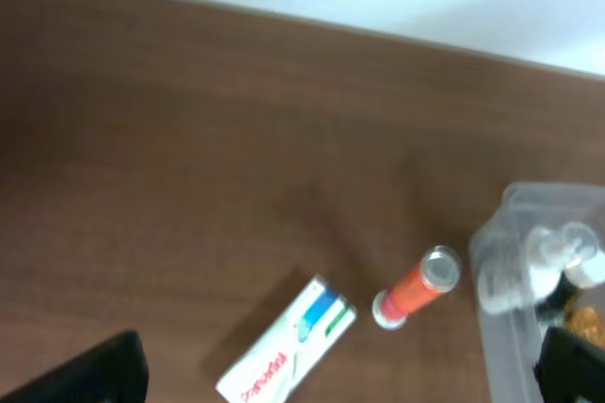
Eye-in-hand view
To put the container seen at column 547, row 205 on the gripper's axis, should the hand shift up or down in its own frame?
down
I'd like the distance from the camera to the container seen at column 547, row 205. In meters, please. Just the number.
0.389
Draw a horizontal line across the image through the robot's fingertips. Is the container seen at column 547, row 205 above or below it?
above
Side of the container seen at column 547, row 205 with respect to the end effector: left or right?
right
